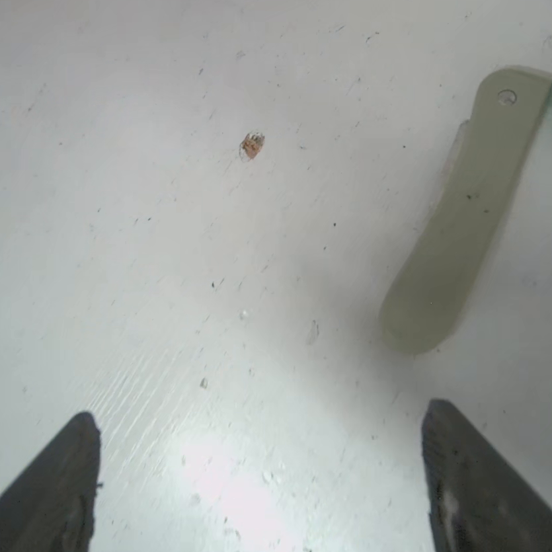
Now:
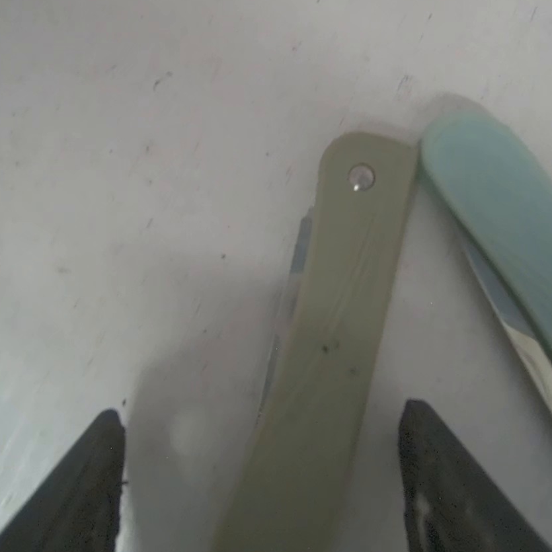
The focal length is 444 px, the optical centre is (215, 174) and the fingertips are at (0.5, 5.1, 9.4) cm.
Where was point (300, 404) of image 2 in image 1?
[447, 230]
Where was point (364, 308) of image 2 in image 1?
[499, 174]
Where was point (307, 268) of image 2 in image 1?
[460, 150]
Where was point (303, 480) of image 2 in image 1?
[444, 272]
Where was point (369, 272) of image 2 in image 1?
[504, 157]
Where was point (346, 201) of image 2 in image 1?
[493, 112]
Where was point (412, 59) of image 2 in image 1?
out of view
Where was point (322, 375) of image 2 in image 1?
[465, 212]
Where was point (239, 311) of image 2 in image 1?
[412, 179]
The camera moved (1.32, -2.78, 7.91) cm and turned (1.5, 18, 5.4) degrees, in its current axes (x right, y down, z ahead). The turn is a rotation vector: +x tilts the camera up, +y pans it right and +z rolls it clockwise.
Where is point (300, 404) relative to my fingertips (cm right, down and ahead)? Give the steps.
Match in image 1: (447, 230)
Lens distortion: small
Corrected for the turn = (447, 230) rotated by (-1.5, -18, -5.4) degrees = (295, 222)
Shift in y = 222 − 404 = -182 px
Pixels from centre = 222 − 174 = 48 px
Depth = (focal length × move down − pixels from centre × move ahead) ÷ shift = (444 × (-2.78) − 48 × 7.91) ÷ (-182) = (-1234.32 − 379.68) ÷ (-182) = -1614 ÷ (-182) = 8.9 cm
Right of the camera ≈ 1.7 cm
Down from the camera ≈ 4.3 cm
Offset = (right, down, depth) − fingertips = (1.7, 4.3, 8.9) − (0.5, 5.1, 9.4) = (1.2, -0.8, -0.5) cm
Would the fingertips close on that exact spot? maybe
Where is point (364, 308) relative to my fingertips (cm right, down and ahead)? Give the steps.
Match in image 1: (499, 174)
Lens distortion: small
Corrected for the turn = (499, 174) rotated by (-1.5, -18, -5.4) degrees = (330, 168)
Shift in y = 168 − 308 = -140 px
Pixels from centre = 168 − 174 = -6 px
Depth = (focal length × move down − pixels from centre × move ahead) ÷ shift = (444 × (-2.78) − (-6) × 7.91) ÷ (-140) = (-1234.32 − (-47.46)) ÷ (-140) = -1186.86 ÷ (-140) = 8.5 cm
Right of the camera = (x − centre x) × depth ÷ focal length = (364 − 215) × 8.5 ÷ 444 = 2.9 cm
Down from the camera = (y − centre y) × depth ÷ focal length = (308 − 174) × 8.5 ÷ 444 = 2.6 cm
Offset = (right, down, depth) − fingertips = (2.9, 2.6, 8.5) − (0.5, 5.1, 9.4) = (2.4, -2.5, -0.9) cm
Would the fingertips close on that exact spot? no
